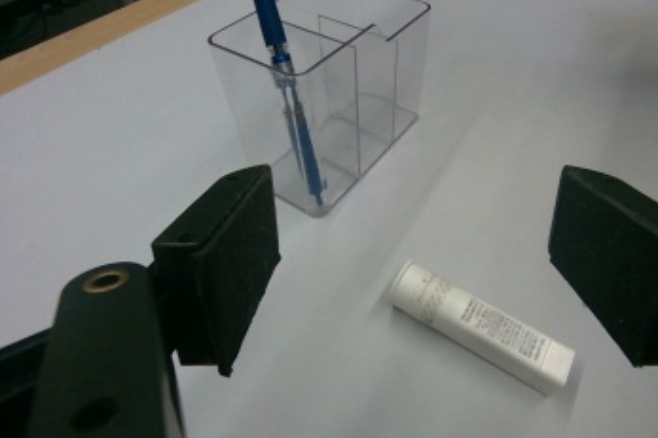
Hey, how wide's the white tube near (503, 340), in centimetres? 2.2 centimetres
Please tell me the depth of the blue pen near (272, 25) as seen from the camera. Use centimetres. 21.4 centimetres
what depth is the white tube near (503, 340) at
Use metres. 0.188 metres
